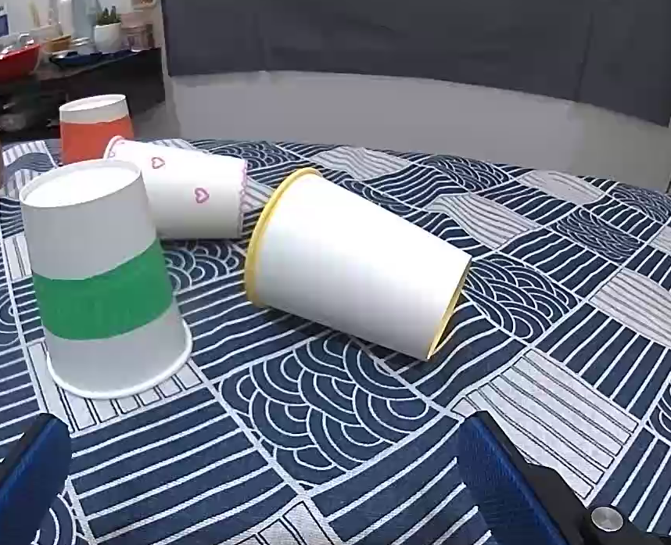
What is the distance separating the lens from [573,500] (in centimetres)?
7.8

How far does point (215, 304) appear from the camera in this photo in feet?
0.844

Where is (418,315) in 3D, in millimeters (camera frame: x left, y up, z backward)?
(-35, -18, -202)

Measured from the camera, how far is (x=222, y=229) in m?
0.299

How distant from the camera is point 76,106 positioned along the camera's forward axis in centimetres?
31.3

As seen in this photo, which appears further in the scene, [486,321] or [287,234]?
[486,321]

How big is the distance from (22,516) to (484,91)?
3.344 ft

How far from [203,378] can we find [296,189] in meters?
0.097

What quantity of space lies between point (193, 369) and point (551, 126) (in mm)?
962

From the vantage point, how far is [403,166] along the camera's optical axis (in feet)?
1.510

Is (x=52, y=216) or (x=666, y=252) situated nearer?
(x=52, y=216)

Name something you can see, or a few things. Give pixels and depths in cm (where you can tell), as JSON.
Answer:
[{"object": "green band", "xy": [102, 279]}, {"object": "orange-banded cup", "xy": [96, 128], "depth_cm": 31.0}]

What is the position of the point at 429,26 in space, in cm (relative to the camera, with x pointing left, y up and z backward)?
(-20.5, 48.8, -86.6)

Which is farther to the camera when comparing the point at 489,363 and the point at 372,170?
the point at 372,170

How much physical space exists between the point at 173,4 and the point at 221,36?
0.469ft

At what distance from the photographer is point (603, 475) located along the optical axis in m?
0.169

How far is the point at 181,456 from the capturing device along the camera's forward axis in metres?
0.171

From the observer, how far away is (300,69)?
3.133 feet
